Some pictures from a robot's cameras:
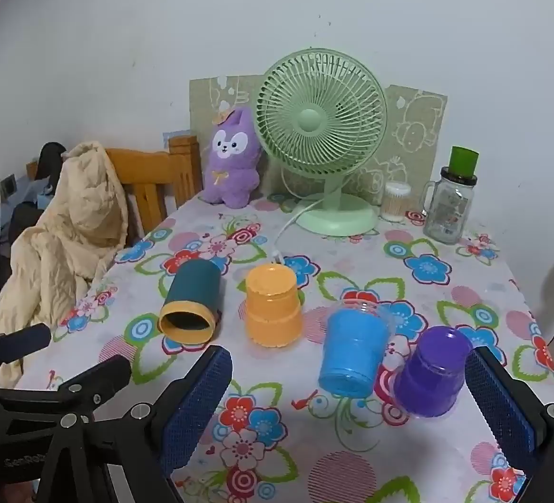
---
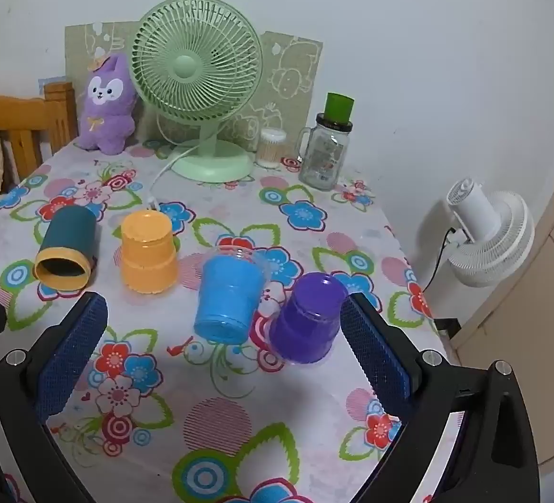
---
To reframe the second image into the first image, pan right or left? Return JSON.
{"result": "left"}
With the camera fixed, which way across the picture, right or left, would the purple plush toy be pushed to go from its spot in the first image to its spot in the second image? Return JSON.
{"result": "left"}
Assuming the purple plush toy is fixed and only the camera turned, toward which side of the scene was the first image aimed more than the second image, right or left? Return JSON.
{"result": "left"}
